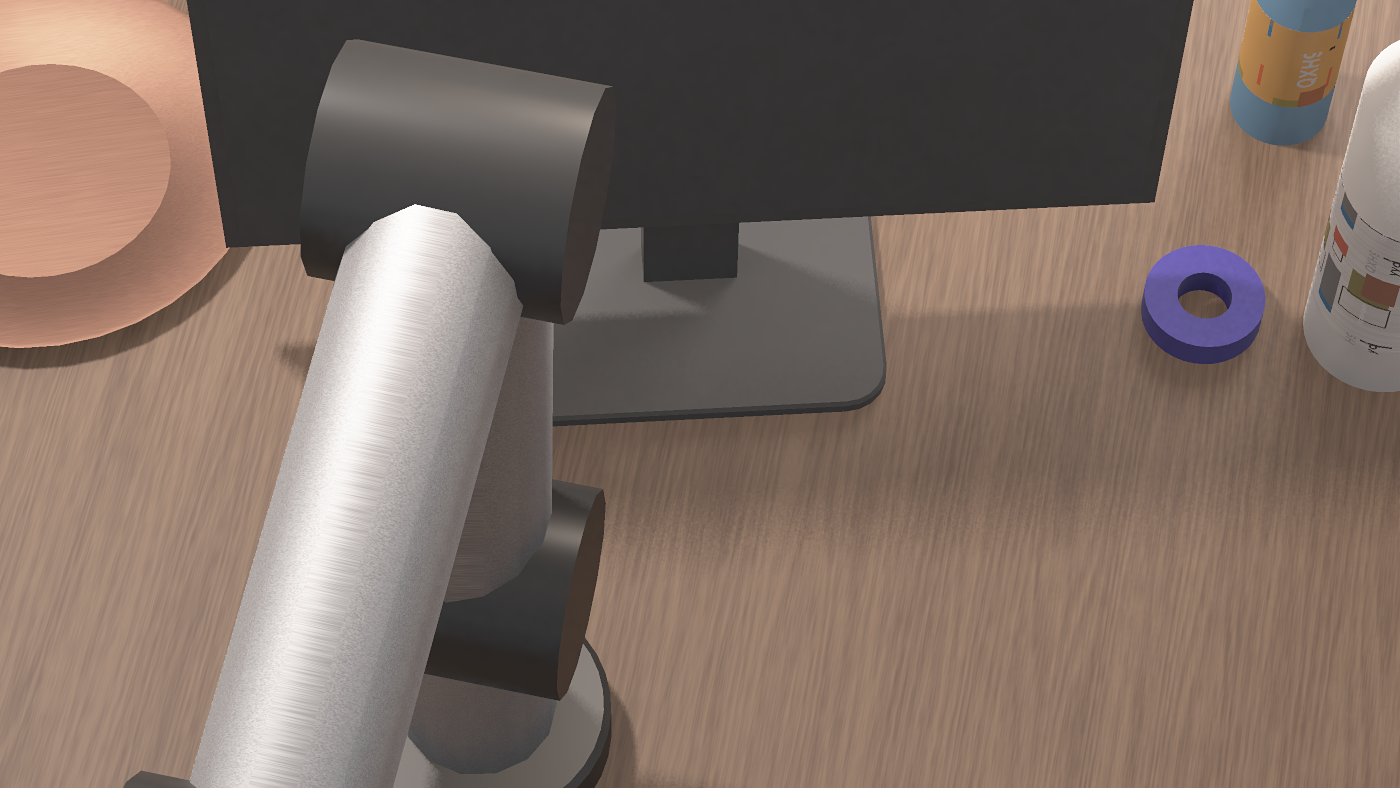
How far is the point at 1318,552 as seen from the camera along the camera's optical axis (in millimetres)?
2294

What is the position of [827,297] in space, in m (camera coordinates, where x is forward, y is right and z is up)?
(2.368, 0.075, 0.057)

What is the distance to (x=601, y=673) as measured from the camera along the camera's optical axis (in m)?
2.21

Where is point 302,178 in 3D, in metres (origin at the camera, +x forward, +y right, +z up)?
(2.239, -0.220, 0.119)

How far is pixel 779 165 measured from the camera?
88.96 inches

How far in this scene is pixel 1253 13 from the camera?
2365 mm

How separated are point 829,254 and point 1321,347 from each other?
0.29m

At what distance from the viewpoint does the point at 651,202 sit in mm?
2283

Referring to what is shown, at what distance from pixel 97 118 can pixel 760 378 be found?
0.44 metres

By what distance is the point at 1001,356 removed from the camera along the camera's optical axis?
7.742 ft

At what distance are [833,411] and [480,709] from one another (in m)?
0.33

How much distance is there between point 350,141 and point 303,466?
0.15 meters

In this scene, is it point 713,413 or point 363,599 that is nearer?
point 363,599

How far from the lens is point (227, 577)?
2277 millimetres

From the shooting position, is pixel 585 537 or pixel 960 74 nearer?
pixel 585 537

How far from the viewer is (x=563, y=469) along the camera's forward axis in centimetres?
231.6

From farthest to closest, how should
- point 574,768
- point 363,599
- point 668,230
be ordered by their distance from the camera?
point 668,230 > point 574,768 > point 363,599
